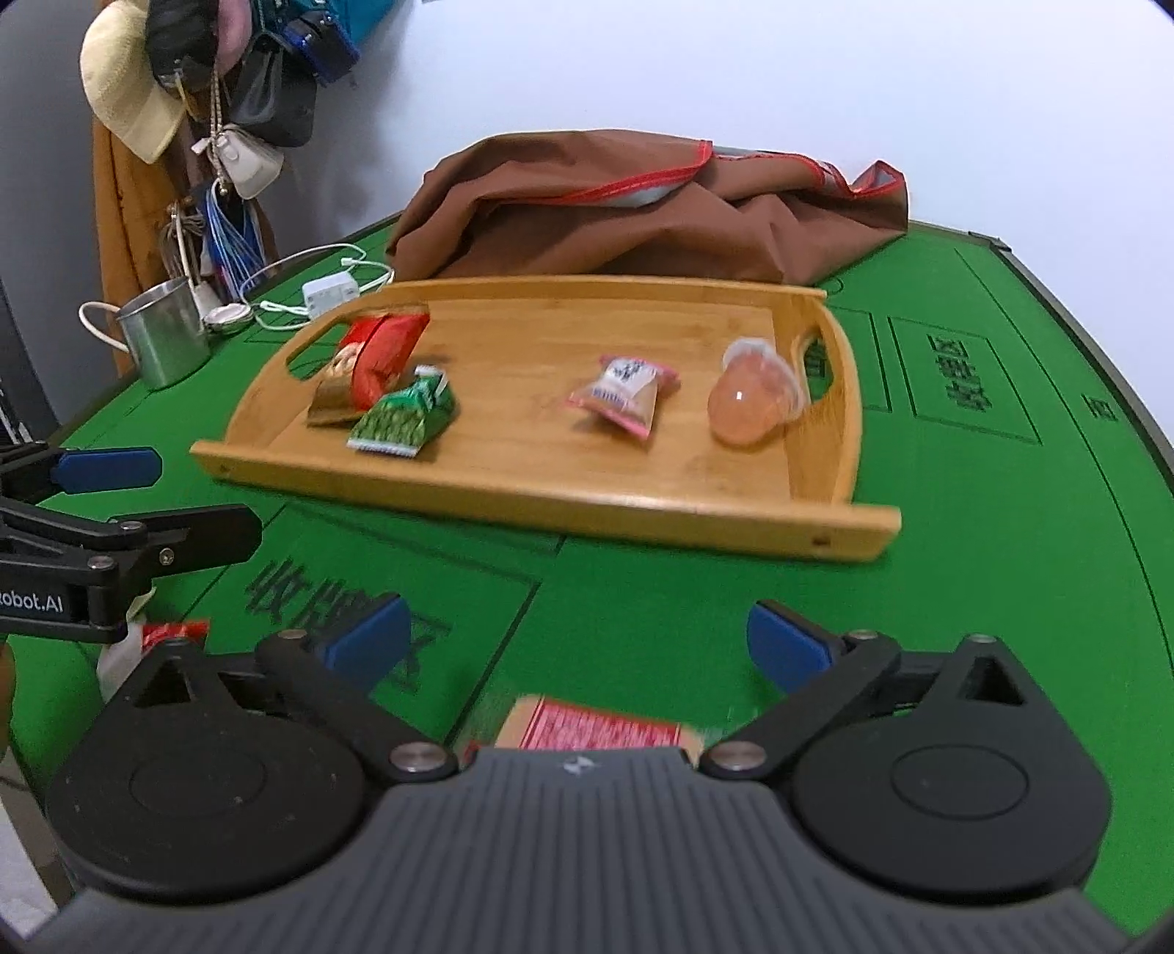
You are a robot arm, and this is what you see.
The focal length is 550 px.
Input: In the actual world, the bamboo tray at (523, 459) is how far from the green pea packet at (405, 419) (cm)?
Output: About 6.4 cm, straight-line.
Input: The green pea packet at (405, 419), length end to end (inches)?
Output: I make the green pea packet at (405, 419) about 2.2 in.
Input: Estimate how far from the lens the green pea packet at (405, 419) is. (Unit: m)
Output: 0.267 m, roughly.
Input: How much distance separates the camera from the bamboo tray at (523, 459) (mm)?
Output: About 267 mm from the camera.
